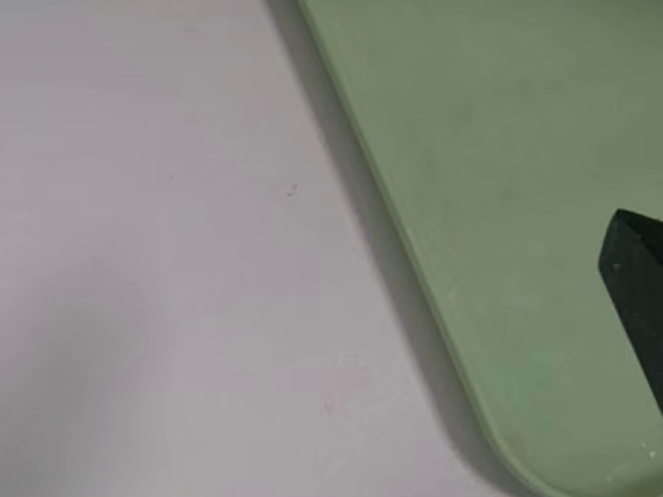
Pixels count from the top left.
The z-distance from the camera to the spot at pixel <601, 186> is 295 mm.
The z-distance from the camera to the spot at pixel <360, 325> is 275 mm.
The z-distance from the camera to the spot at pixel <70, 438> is 254 mm.
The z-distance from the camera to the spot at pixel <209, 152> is 283 mm.
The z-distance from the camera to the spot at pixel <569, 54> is 306 mm.
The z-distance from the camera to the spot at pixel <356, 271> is 279 mm.
